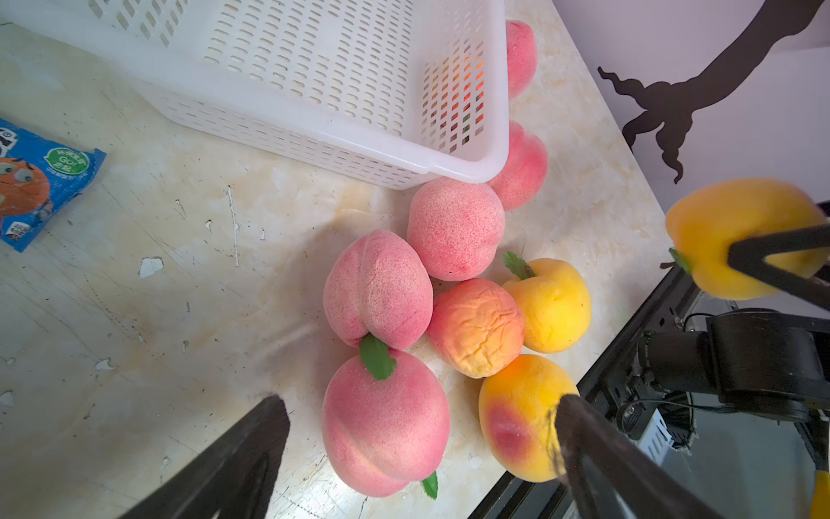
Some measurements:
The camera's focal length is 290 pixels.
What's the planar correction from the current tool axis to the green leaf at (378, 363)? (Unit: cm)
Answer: Left by 2.1 centimeters; down by 3.6 centimeters
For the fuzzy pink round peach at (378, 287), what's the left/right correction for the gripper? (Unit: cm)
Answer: Left by 2.3 centimeters
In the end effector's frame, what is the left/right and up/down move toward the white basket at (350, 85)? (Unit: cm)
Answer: Left by 6.5 centimeters; up by 9.4 centimeters
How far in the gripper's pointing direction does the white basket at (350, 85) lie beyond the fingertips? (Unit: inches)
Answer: 10.0 inches
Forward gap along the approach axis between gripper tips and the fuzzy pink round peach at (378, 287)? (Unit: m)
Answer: 0.082 meters
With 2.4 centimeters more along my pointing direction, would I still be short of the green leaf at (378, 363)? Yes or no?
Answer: Yes
